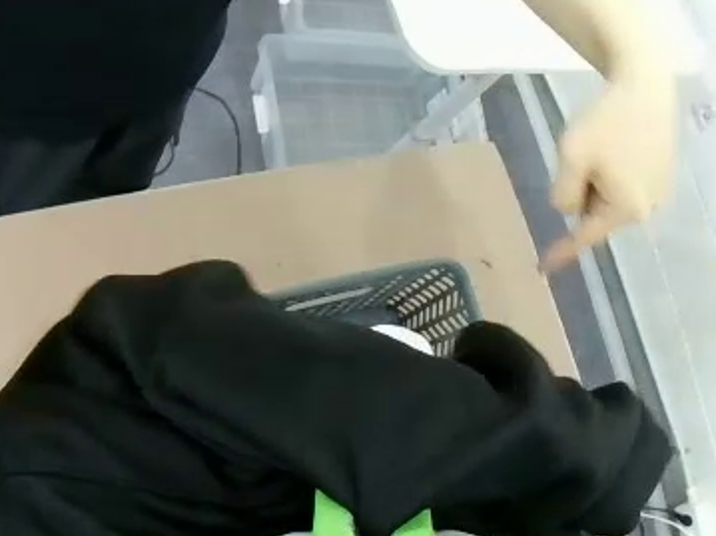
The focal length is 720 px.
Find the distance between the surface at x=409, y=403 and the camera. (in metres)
Roughly 0.131 metres.

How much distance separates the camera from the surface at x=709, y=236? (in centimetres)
170.0 centimetres or so.

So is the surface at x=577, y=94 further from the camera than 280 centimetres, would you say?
no

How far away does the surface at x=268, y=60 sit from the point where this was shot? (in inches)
The surface at x=268, y=60 sits about 64.2 inches away.

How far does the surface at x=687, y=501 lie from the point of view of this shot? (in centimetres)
Roughly 184.0 centimetres from the viewpoint.

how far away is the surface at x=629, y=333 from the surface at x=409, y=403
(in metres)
Roughly 2.011 metres in a straight line.

